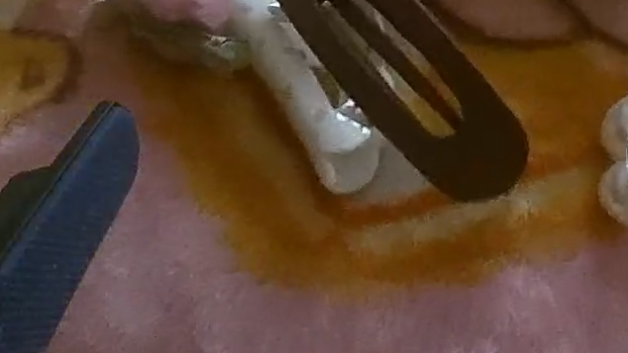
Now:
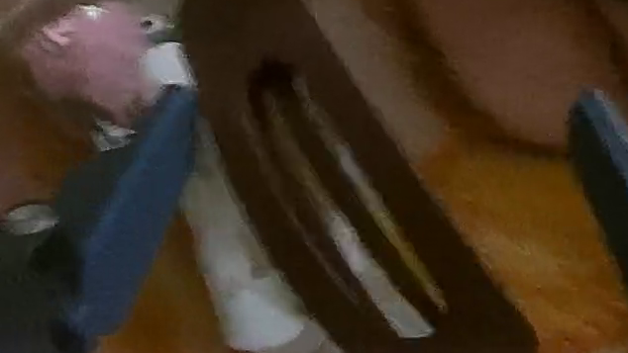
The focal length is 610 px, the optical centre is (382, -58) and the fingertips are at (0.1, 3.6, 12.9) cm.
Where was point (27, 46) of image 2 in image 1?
out of view
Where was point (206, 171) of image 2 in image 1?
[291, 49]
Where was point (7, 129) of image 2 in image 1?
[121, 59]
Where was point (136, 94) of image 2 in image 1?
[229, 15]
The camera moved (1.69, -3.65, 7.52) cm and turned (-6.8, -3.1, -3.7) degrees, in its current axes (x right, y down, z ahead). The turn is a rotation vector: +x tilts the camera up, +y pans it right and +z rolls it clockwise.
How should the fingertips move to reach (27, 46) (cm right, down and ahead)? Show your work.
Same point in image 1: out of view, so can't triangulate
Depth by eye ≈ 12.8 cm
Right of the camera ≈ -8.6 cm
Down from the camera ≈ 2.5 cm
Offset = (right, down, depth) - fingertips = (-8.6, 2.5, 12.8) - (0.1, 3.6, 12.9) = (-8.7, -1.1, -0.1) cm
Between the fingers? no
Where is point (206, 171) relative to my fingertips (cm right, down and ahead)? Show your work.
Same point in image 1: (291, 49)
Lens distortion: large, but it has little effect on this depth
Corrected for the turn = (291, 49) rotated by (6.8, 3.1, 3.7) degrees = (321, -30)
Parallax in y = -30 - 171 = -201 px
Pixels from centre = -30 - (-58) = 28 px
Depth = (focal length · move down - pixels from centre · move ahead) / parallax = (610 · (-3.65) - 28 · 7.52) / (-201) = (-2226.5 - 210.56) / (-201) = -2437.06 / (-201) = 12.1 cm
Right of the camera ≈ -3.8 cm
Down from the camera ≈ 4.9 cm
Offset = (right, down, depth) - fingertips = (-3.8, 4.9, 12.1) - (0.1, 3.6, 12.9) = (-3.9, 1.3, -0.8) cm
Between the fingers? maybe
